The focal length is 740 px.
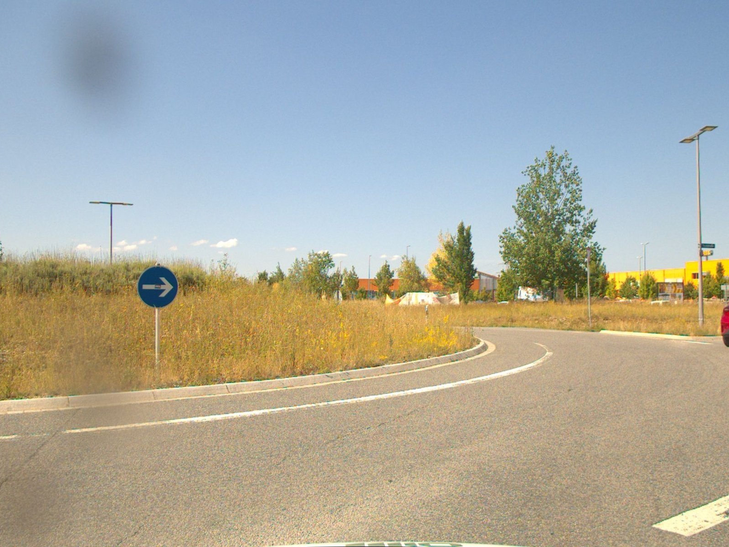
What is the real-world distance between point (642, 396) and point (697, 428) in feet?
7.14

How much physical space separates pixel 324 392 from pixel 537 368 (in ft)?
14.9

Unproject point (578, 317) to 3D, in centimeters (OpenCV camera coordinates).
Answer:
(1090, 211, 3743)

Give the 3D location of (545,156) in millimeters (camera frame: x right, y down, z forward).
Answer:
(12366, -7616, 50257)

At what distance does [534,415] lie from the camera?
8176 mm

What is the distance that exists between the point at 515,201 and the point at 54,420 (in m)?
45.8

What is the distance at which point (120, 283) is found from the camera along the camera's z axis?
16602 millimetres

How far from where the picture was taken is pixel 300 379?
34.7 feet

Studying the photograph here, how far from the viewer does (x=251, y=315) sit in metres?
15.6

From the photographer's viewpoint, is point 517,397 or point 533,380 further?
point 533,380

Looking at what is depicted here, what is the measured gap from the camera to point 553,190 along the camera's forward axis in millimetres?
48649

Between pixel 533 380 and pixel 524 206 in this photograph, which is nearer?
pixel 533 380

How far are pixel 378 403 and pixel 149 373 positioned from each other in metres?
3.43

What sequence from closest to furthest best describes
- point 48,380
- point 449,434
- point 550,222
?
1. point 449,434
2. point 48,380
3. point 550,222

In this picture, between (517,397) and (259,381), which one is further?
(259,381)

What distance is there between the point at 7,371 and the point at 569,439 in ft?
26.7

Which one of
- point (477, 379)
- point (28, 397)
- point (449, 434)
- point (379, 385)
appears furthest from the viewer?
point (477, 379)

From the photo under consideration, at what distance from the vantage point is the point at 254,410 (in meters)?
8.43

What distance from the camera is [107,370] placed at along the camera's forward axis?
10160 millimetres

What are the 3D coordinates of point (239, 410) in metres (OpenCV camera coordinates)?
(-1.45, 1.52, 8.55)

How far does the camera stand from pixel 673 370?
12.5m

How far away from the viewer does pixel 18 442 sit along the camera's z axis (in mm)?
6853

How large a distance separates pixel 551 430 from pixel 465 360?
674 centimetres
